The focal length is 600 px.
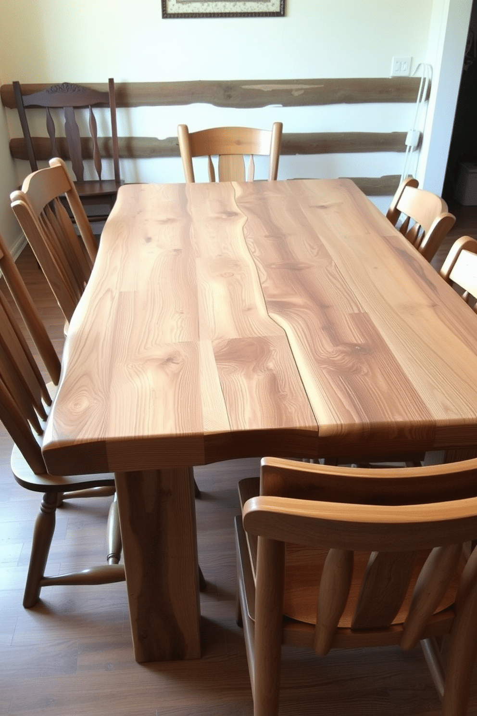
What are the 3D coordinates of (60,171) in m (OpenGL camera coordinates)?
(-0.57, 0.60, -1.92)

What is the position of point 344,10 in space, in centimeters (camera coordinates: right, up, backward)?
(60, 195, -336)

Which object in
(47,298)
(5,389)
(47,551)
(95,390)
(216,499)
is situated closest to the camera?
(95,390)

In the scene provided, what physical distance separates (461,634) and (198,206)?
151 centimetres

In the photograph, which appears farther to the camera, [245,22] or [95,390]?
[245,22]

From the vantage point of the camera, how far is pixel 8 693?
1.31 m

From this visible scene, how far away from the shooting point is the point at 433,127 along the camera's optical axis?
3.56m

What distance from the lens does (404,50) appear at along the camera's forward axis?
3486 millimetres

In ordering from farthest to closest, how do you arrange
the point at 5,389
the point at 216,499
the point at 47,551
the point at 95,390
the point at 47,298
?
the point at 47,298 → the point at 216,499 → the point at 47,551 → the point at 5,389 → the point at 95,390

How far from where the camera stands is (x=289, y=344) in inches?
45.3

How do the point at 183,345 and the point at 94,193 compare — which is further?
the point at 94,193

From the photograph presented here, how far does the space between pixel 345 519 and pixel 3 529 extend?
1.38 m

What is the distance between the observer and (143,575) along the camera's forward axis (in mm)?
1216

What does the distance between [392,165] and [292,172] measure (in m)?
0.64

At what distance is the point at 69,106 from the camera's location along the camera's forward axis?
336 centimetres

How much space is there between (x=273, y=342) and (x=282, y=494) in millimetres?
468

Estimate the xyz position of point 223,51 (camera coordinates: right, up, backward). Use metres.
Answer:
(-0.08, 1.76, -3.43)

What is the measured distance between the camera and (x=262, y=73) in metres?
3.49

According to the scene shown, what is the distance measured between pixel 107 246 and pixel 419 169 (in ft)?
8.96

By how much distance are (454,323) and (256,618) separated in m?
0.71

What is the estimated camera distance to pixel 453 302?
4.30ft

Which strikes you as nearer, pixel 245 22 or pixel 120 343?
pixel 120 343

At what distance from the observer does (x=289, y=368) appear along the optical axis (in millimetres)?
1069
